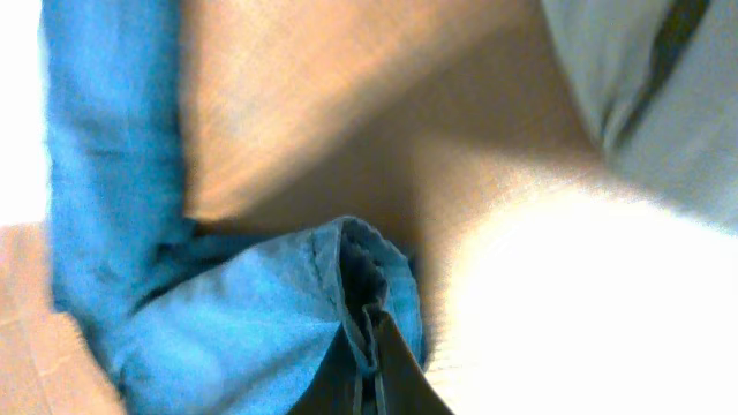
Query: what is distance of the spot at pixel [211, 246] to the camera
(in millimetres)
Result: 293 mm.
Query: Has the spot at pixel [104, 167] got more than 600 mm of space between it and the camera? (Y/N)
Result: N.
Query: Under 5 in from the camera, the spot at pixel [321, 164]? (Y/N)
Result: N.
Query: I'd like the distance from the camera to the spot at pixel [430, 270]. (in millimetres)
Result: 187 mm.
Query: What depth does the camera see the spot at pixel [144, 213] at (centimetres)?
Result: 29.7 cm.
